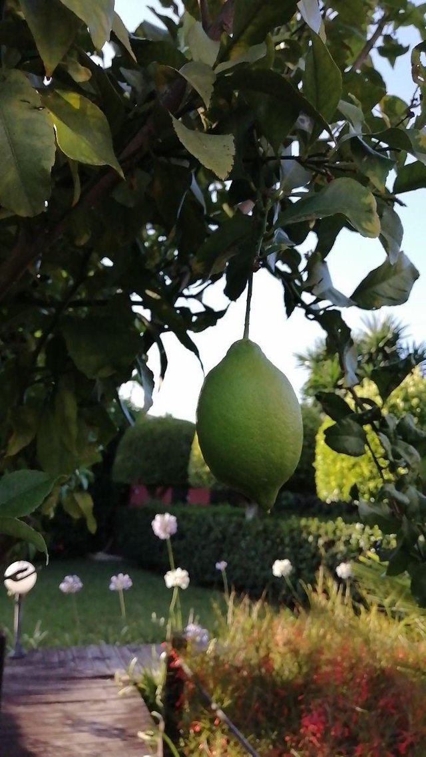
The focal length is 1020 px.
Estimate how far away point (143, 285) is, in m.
0.758
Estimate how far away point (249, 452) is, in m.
0.638
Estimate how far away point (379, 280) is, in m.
0.690
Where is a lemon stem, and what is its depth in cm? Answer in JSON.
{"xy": [247, 306], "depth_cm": 62.6}
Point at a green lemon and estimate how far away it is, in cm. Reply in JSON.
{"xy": [249, 424], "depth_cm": 63.0}
